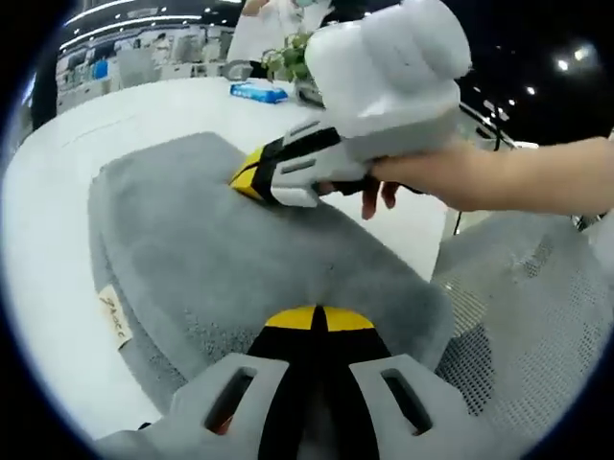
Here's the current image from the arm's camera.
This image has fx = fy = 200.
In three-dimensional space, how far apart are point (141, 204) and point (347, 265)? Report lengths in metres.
0.182

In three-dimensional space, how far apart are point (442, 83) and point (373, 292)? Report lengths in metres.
0.124

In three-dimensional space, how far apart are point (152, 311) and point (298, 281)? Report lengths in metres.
0.100

